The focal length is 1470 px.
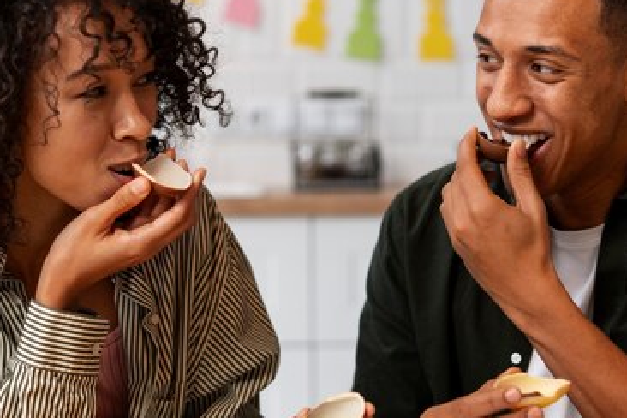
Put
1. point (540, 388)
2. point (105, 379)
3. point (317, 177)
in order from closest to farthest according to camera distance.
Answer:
point (540, 388) < point (105, 379) < point (317, 177)

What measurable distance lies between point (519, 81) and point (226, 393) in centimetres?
55

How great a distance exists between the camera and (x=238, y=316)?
1.95 m

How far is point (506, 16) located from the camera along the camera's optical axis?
1865 millimetres

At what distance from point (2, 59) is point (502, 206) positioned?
0.62 meters

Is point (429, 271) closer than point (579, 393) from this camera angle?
No

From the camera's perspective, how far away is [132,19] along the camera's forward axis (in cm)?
174

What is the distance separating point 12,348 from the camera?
1747 millimetres

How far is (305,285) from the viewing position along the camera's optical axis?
393 centimetres

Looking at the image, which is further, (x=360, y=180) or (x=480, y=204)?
(x=360, y=180)

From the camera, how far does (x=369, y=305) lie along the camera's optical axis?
2105 millimetres

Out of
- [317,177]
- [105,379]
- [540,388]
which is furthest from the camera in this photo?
[317,177]

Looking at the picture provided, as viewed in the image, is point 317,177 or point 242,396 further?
point 317,177

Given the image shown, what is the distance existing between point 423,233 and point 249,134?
8.21 feet

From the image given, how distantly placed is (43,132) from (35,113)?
1.3 inches

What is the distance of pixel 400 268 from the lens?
6.78 ft

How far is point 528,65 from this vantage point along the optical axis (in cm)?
186

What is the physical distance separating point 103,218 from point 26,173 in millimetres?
226

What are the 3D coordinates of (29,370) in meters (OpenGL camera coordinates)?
(-0.31, -0.18, -1.61)

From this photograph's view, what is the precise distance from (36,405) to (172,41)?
504mm

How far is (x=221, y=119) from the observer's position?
2184 millimetres

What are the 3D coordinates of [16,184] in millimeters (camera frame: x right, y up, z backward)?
(-362, 30, -1791)

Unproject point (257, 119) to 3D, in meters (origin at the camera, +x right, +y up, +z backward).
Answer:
(-0.17, 0.28, -4.52)
